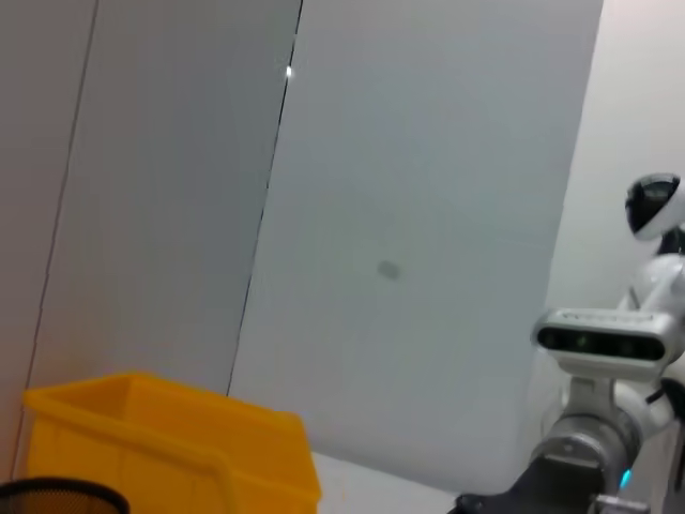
Find a yellow bin. Give the pixel, then the depth in meters. (Use "skip" if it's out of view.)
Answer: (161, 439), 0.484 meters
Give me the range from the camera to the point at (382, 487).
Answer: 0.801 meters
Am I right that the point at (309, 77) is closer to the camera than the point at (39, 82), or not? Write 1 for yes and 0 for no.
Answer: 0
